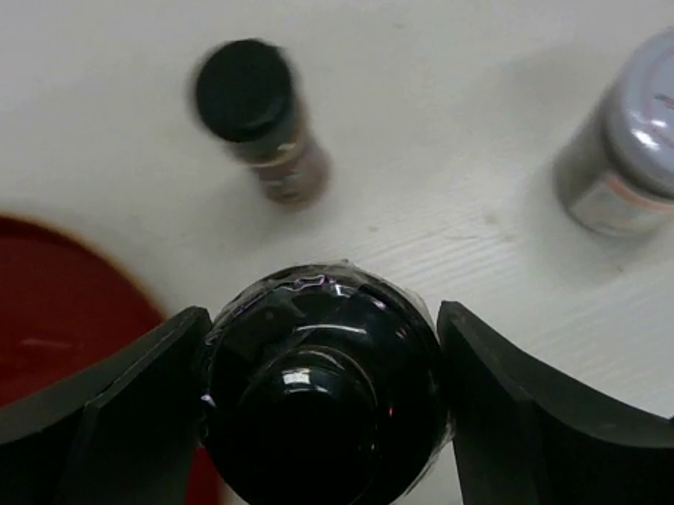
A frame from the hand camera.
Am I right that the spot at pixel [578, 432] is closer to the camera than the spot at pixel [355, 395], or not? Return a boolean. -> true
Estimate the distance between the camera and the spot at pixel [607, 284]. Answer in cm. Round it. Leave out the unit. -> 28
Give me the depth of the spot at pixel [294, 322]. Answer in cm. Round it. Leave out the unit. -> 12
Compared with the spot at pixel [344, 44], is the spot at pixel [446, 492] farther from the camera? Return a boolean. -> false
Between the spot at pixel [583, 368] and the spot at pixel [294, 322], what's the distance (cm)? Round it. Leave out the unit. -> 21
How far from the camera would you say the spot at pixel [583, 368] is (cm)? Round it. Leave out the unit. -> 28
